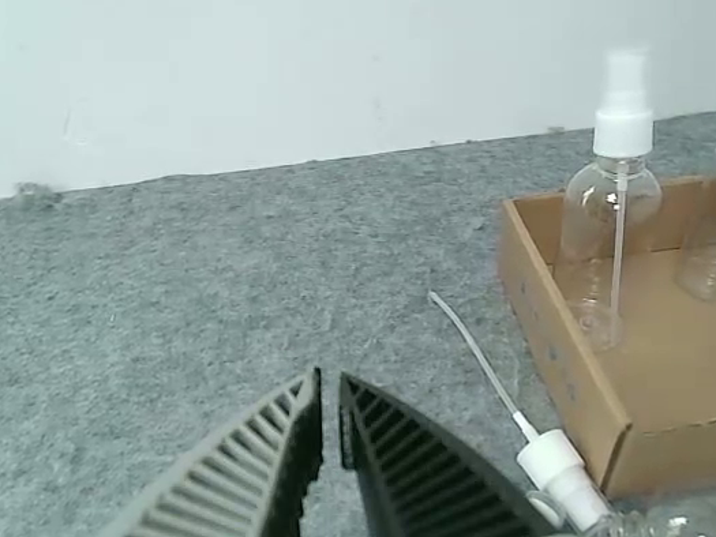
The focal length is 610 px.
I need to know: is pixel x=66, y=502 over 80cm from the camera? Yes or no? no
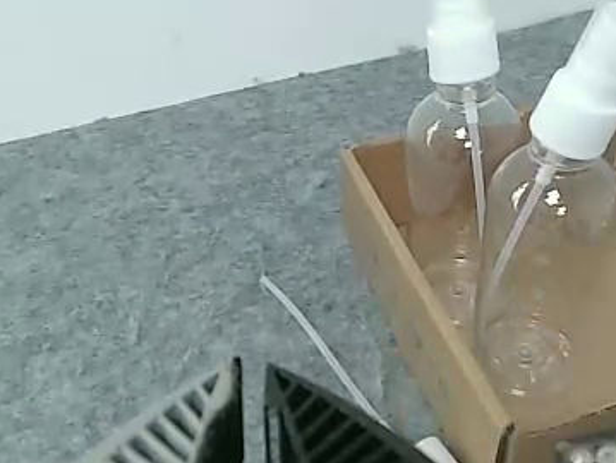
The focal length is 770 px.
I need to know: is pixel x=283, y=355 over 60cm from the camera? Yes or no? no
